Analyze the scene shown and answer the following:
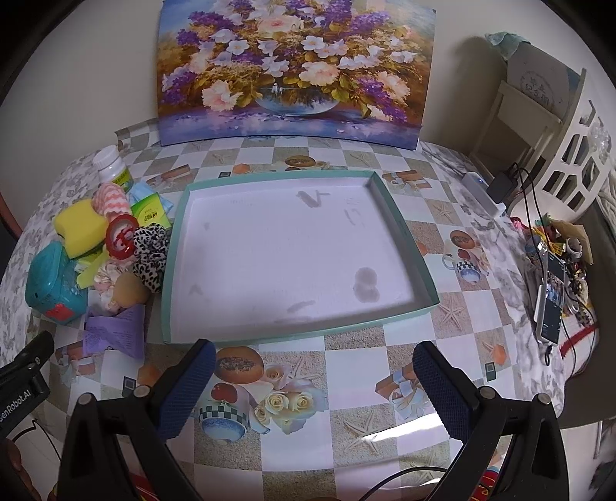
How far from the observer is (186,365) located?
7.7cm

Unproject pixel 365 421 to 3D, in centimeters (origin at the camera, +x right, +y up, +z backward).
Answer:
(5.2, -14.5, -19.3)

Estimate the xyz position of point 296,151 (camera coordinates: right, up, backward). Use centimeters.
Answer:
(-2.9, 22.5, -40.3)

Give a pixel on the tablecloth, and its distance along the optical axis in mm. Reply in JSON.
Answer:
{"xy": [346, 385], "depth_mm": 211}

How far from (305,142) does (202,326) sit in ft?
1.28

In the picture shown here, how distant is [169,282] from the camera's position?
0.736 ft

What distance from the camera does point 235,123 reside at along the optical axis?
1.325ft

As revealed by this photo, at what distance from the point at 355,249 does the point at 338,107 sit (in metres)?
0.33

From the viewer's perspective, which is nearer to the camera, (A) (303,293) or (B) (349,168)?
(A) (303,293)

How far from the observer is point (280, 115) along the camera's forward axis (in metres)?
0.40

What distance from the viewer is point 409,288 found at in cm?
27.1

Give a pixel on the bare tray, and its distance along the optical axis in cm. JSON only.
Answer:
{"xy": [171, 308], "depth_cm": 22.1}

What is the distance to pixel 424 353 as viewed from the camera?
0.09m

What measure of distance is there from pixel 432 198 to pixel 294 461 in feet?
1.44

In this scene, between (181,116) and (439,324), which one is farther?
(181,116)

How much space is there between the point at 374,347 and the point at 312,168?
299 mm

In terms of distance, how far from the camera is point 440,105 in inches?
17.41

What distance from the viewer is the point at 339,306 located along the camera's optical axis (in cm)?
25.2

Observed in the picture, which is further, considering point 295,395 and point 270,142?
point 270,142
